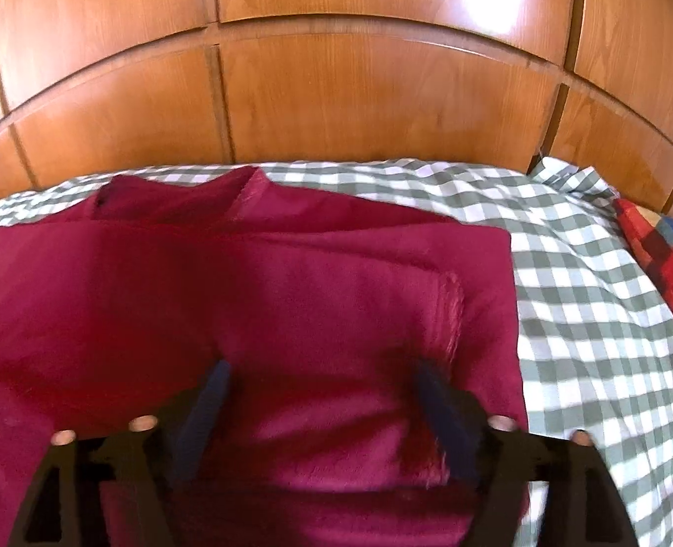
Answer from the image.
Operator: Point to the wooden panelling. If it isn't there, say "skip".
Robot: (349, 103)
